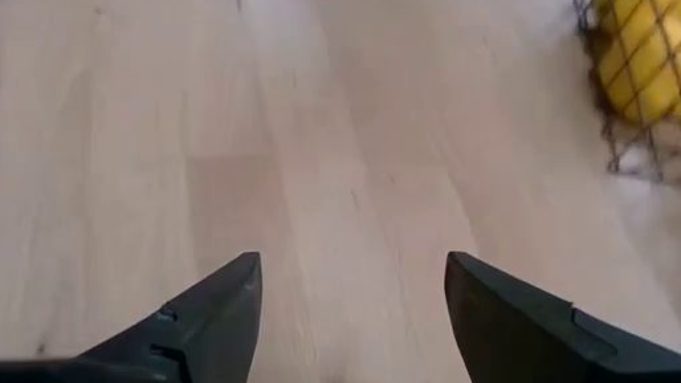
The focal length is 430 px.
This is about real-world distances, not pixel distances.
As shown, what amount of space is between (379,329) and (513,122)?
158 millimetres

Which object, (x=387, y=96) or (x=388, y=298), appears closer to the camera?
(x=388, y=298)

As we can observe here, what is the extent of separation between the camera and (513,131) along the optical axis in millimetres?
269

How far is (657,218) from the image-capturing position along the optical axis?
254 mm

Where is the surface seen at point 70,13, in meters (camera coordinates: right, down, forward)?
(-0.166, -0.110, 0.256)

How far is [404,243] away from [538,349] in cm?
14.9

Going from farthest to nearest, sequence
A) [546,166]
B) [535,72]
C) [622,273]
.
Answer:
[535,72], [546,166], [622,273]

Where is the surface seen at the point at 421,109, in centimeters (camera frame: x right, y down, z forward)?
(4.9, -5.0, 26.5)

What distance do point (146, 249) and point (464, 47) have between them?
0.24 meters

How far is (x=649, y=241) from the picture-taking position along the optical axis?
0.24 meters

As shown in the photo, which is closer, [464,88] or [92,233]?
[92,233]

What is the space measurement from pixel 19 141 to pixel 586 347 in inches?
10.00

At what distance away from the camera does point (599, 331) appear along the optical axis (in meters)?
0.07

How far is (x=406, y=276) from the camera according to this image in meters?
0.21

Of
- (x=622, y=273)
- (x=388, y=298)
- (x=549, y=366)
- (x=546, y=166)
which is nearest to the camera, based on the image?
(x=549, y=366)

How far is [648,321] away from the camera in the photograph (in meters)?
0.22

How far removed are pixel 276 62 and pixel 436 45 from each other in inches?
4.34

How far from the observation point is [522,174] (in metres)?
0.25

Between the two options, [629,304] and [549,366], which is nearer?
[549,366]

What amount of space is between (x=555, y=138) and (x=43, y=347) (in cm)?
29.2

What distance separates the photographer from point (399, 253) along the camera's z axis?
0.712ft

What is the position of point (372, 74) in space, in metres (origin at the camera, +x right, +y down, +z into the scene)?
(0.020, -0.073, 0.272)

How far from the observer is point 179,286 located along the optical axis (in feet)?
0.63
